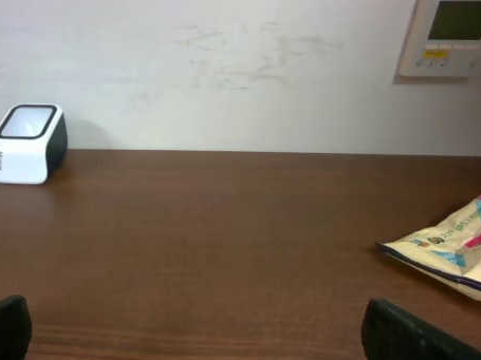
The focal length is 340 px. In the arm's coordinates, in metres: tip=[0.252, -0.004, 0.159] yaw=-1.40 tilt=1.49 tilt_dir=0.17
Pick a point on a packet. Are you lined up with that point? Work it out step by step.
Packet: at (470, 251)
Going straight down, the gripper lands: below the image
Offset right in the image: about 0.275 m
Offset up in the image: about 0.202 m
Image right, in the arm's axes = (cos(yaw), sin(yaw)) = (cos(-1.40), sin(-1.40)) = (0.170, -0.985)
Image up, in the arm's axes = (-sin(yaw), cos(yaw)) = (0.985, 0.170)
Move = offset right * image right + offset up * image up = 0.275 * (0.170, -0.985) + 0.202 * (0.985, 0.170) = (0.246, -0.237) m
New position = tip + move = (0.252, -0.004) + (0.246, -0.237) = (0.498, -0.241) m
Length of the move = sqrt(0.246^2 + (-0.237)^2) = 0.342 m
Lined up (within 0.02 m)? 0.342 >= 0.02, so no
